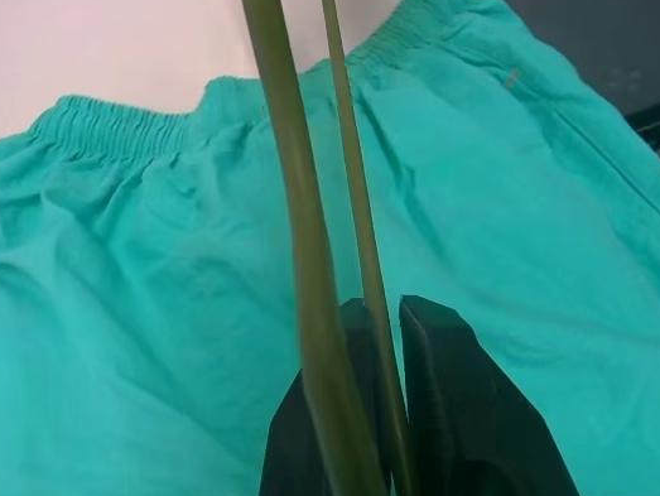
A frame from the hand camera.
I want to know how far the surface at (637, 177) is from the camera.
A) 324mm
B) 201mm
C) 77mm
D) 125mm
B)
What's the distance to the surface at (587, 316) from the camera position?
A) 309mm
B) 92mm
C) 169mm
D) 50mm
C)
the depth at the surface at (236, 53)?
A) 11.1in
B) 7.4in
A)
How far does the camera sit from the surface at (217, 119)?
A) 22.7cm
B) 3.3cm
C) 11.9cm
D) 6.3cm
A)
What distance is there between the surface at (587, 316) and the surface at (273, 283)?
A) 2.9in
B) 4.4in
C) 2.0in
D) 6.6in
B)
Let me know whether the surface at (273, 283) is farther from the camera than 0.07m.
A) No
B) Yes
B)
